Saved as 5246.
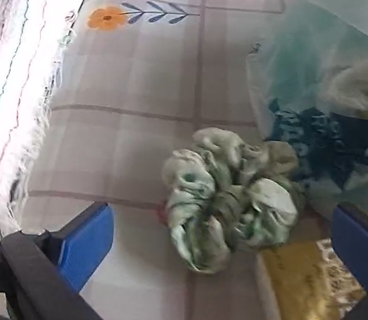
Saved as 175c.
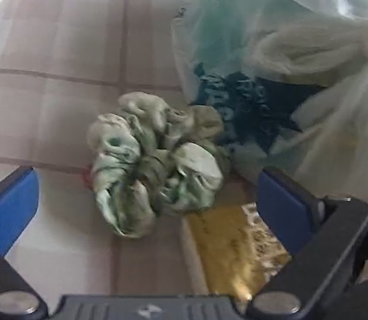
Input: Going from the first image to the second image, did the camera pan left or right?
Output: right
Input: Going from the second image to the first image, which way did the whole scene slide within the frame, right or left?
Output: right
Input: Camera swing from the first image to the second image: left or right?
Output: right
